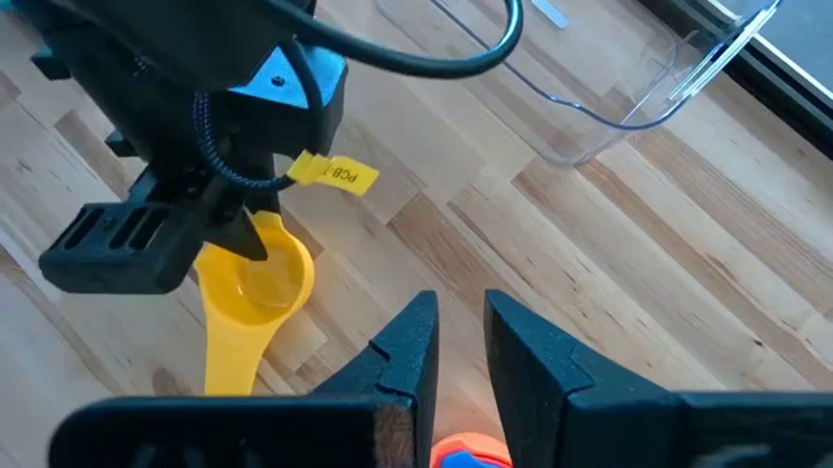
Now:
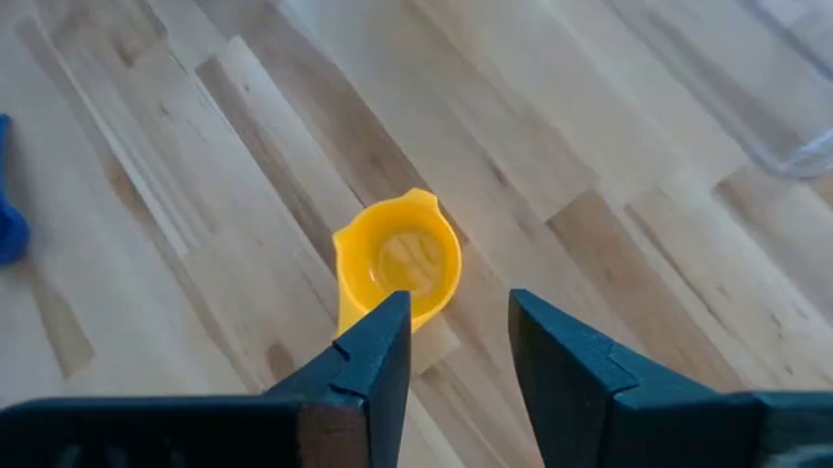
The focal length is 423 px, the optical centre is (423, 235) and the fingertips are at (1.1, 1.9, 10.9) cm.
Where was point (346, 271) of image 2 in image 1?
[211, 290]
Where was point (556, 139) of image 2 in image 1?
[388, 157]
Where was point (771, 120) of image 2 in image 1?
[546, 124]
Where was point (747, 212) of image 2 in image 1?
[539, 194]
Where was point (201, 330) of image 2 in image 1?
[82, 368]
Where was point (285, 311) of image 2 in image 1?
[165, 338]
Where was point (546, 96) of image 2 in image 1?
[377, 123]
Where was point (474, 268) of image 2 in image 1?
[330, 271]
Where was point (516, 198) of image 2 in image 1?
[361, 209]
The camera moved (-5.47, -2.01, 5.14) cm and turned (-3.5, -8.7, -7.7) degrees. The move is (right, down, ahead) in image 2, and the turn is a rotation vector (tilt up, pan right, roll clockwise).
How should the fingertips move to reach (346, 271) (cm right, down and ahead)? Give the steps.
Same point in image 1: (211, 290)
Lens distortion: small
Without the rotation = (211, 290) rotated by (3.5, 8.7, 7.7) degrees = (283, 239)
Parallax in x = 283 - 346 = -63 px
Pixels from centre = 283 - 423 = -140 px
Depth = (focal length * move right - pixels from centre * move ahead) / parallax = (423 * (-5.47) - (-140) * 5.14) / (-63) = (-2313.81 - (-719.6)) / (-63) = -1594.21 / (-63) = 25.3 cm
Right of the camera = (x - centre x) * depth / focal length = (346 - 423) * 25.3 / 423 = -4.6 cm
Down from the camera = (y - centre y) * depth / focal length = (271 - 235) * 25.3 / 423 = 2.2 cm
Offset = (right, down, depth) - fingertips = (-4.6, 2.2, 25.3) - (1.1, 1.9, 10.9) = (-5.7, 0.3, 14.4) cm
Would the fingertips close on that exact spot? no
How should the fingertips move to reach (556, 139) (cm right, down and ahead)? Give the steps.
Same point in image 1: (388, 157)
Lens distortion: small
Without the rotation = (388, 157) rotated by (3.5, 8.7, 7.7) degrees = (465, 130)
Parallax in x = 465 - 556 = -91 px
Pixels from centre = 465 - 423 = 42 px
Depth = (focal length * move right - pixels from centre * move ahead) / parallax = (423 * (-5.47) - 42 * 5.14) / (-91) = (-2313.81 - 215.88) / (-91) = -2529.69 / (-91) = 27.8 cm
Right of the camera = (x - centre x) * depth / focal length = (556 - 423) * 27.8 / 423 = 8.7 cm
Down from the camera = (y - centre y) * depth / focal length = (139 - 235) * 27.8 / 423 = -6.3 cm
Offset = (right, down, depth) - fingertips = (8.7, -6.3, 27.8) - (1.1, 1.9, 10.9) = (7.6, -8.2, 16.9) cm
Would the fingertips close on that exact spot? no
